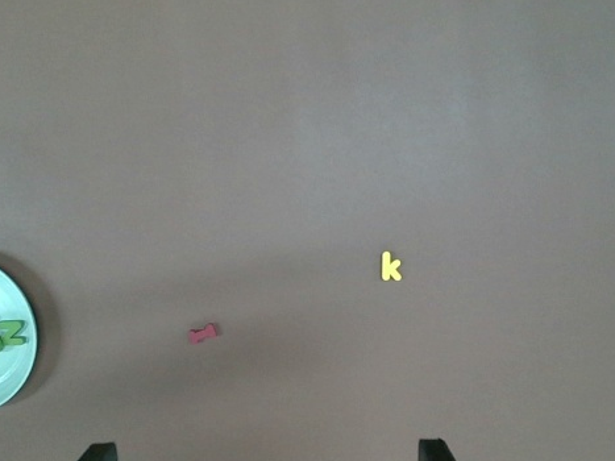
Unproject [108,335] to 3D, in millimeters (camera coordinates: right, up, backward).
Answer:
(-240, -127, -605)

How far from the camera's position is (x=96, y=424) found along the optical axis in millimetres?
613

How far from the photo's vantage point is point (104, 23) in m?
0.582

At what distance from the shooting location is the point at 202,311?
602 mm

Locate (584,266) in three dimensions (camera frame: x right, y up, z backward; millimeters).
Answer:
(324, -43, -594)

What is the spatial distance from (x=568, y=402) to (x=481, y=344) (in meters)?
0.131

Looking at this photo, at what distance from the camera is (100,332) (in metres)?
0.605

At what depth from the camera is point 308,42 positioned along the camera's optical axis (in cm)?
58.1

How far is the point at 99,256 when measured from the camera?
1.965ft

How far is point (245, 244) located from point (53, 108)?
269 millimetres

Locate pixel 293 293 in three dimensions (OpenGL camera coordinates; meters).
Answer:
(-0.017, -0.074, -0.600)

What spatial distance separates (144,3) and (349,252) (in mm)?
363

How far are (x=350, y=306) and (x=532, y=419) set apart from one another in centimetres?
26.4

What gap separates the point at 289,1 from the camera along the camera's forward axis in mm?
579

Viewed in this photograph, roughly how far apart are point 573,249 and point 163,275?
48.1cm

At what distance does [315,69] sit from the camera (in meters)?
0.583

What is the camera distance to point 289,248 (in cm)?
59.6

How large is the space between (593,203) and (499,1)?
250mm
